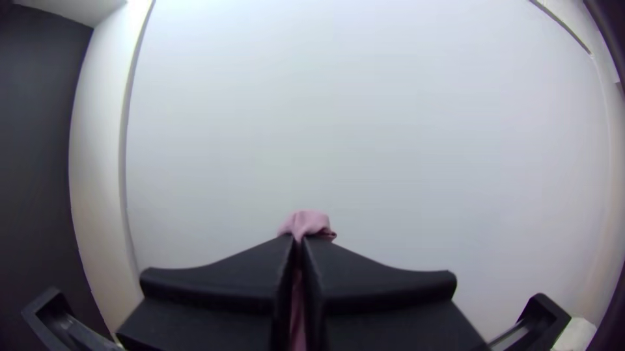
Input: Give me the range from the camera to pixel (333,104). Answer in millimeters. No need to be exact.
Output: 402
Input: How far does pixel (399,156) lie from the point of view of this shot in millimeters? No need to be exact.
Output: 388
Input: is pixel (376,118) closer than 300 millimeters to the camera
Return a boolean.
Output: False
